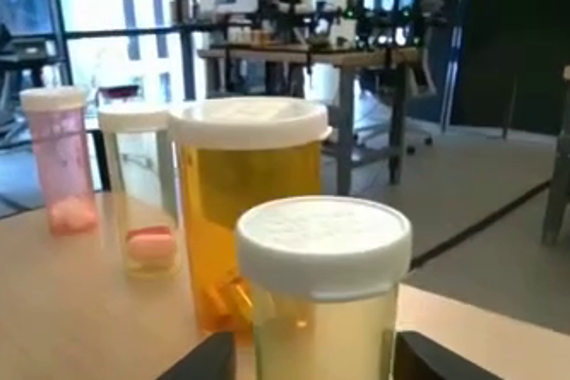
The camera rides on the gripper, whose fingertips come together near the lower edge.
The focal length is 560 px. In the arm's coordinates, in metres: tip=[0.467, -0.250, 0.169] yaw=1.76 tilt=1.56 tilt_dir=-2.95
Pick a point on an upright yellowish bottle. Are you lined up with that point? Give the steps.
Upright yellowish bottle: pixel (320, 374)
Spot straight below the gripper: (328, 358)
Gap right in the picture ≈ -0.003 m
Gap up in the picture ≈ -0.015 m
Picture right, in the arm's axes = (cos(yaw), sin(yaw)) = (cos(1.76), sin(1.76)) = (-0.188, 0.982)
Picture up, in the arm's axes = (-sin(yaw), cos(yaw)) = (-0.982, -0.188)
Move = gap right × picture right + gap up × picture up = -0.003 × (-0.188, 0.982) + (-0.015) × (-0.982, -0.188) = (0.015, 0.000) m
Goal = tip + move = (0.467, -0.250) + (0.015, 0.000) = (0.482, -0.250) m
Distance to move = √(0.015² + 0.000²) = 0.015 m
Lined up (within 0.02 m)? 0.015 < 0.02, so yes
